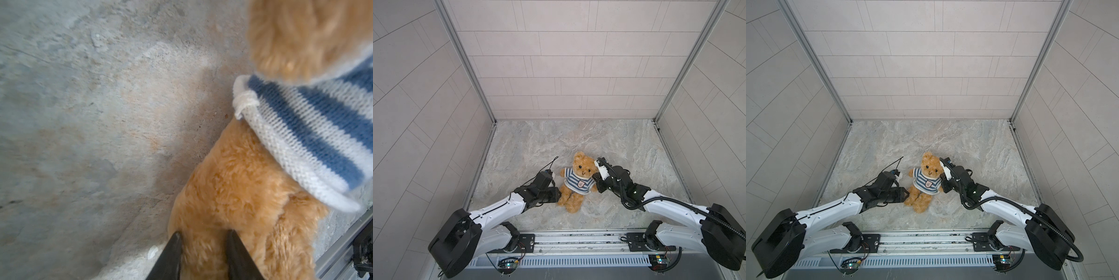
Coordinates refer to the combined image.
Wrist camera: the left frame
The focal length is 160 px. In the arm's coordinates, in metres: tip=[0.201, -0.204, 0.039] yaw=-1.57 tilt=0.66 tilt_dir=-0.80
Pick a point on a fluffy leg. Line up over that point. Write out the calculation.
Fluffy leg: pixel (242, 194)
Where the gripper would land: (202, 239)
Error right in the picture ≈ 0.012 m
Error up in the picture ≈ 0.028 m
Picture right, in the arm's axes = (cos(yaw), sin(yaw)) = (cos(-1.57), sin(-1.57)) = (0.001, -1.000)
Picture up, in the arm's axes = (-sin(yaw), cos(yaw)) = (1.000, 0.001)
Move = error right × picture right + error up × picture up = 0.012 × (0.001, -1.000) + 0.028 × (1.000, 0.001) = (0.028, -0.012) m
Target = tip + move = (0.201, -0.204) + (0.028, -0.012) = (0.229, -0.216) m
Distance to move = √(0.028² + (-0.012)²) = 0.030 m
Already lined up (within 0.02 m)? 0.030 ≥ 0.02, so no
